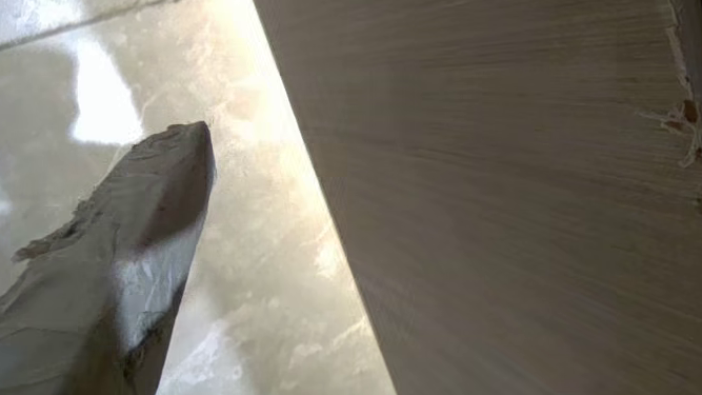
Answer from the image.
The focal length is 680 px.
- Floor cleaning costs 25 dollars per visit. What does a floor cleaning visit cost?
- A floor cleaning visit costs 25 dollars.
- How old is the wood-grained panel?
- Can't tell from the photo.
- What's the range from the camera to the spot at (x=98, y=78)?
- 510 millimeters
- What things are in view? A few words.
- Wood-grained panel, shiny tiled floor, rough grey pointed object
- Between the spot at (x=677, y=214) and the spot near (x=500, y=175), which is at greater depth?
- the spot near (x=500, y=175)
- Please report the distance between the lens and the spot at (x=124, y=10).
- 510 millimeters
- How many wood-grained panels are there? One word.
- One
